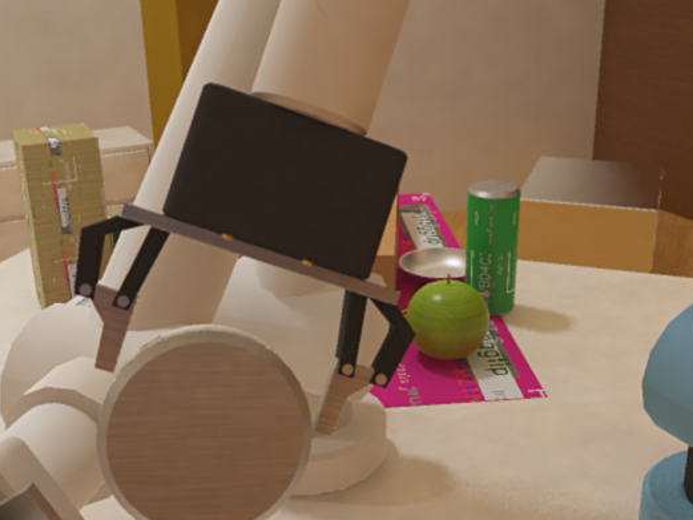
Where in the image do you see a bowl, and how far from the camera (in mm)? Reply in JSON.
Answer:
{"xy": [434, 265], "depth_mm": 1090}

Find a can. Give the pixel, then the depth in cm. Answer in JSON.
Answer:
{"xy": [204, 434], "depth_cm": 37.2}

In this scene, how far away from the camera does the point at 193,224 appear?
372 mm

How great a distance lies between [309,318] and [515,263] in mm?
367

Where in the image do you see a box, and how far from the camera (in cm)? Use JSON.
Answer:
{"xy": [59, 202], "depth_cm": 93.7}

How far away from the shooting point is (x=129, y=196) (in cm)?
243.2

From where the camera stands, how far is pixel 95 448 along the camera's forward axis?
0.488 metres

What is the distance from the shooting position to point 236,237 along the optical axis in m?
0.375

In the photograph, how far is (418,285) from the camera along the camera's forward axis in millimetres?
1047

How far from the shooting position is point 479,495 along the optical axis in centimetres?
67.5

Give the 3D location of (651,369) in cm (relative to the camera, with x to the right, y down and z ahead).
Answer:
(19.7, 7.0, 59.7)

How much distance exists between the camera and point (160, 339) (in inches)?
14.91

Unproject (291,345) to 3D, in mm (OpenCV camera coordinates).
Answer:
(-38, 59, 647)

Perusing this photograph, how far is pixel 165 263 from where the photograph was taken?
0.553 m
